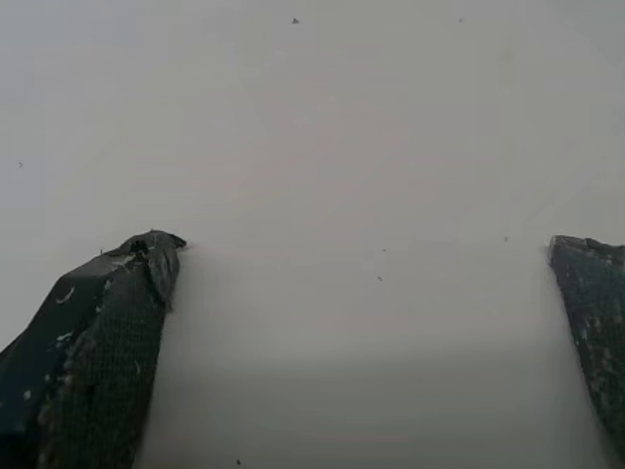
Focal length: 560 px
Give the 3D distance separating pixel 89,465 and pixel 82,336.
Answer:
1.6cm.
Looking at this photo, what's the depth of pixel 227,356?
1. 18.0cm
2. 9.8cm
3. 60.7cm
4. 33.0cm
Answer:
2
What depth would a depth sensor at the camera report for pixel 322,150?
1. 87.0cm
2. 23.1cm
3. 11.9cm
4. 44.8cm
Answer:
3
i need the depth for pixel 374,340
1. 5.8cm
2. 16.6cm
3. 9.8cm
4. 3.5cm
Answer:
3
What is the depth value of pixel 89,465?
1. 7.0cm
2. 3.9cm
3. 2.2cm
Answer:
1
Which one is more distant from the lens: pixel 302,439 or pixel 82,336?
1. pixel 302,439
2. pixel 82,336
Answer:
1
